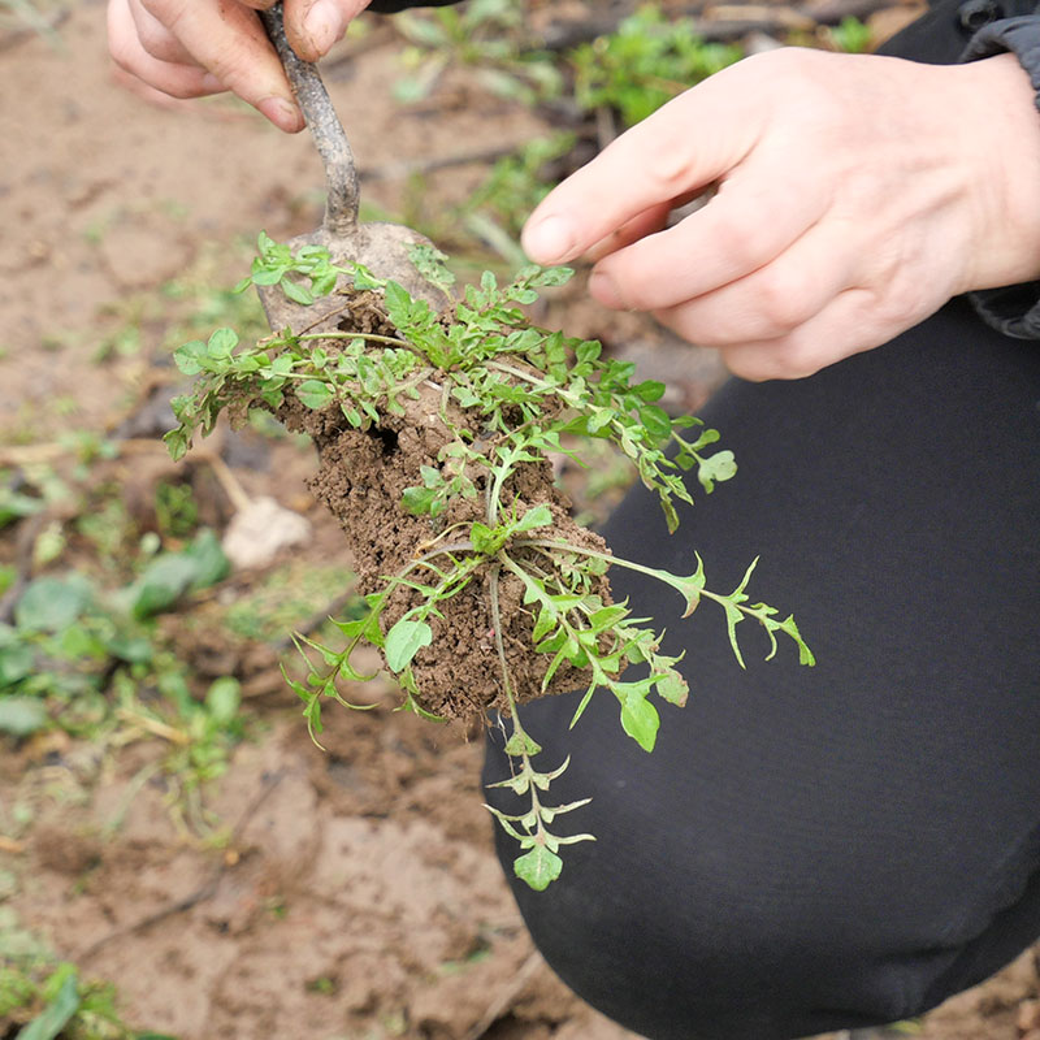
Question: Estimate the distance from the camera to the clump of soil.
[a] 87.4 cm [b] 45.6 cm
Answer: b

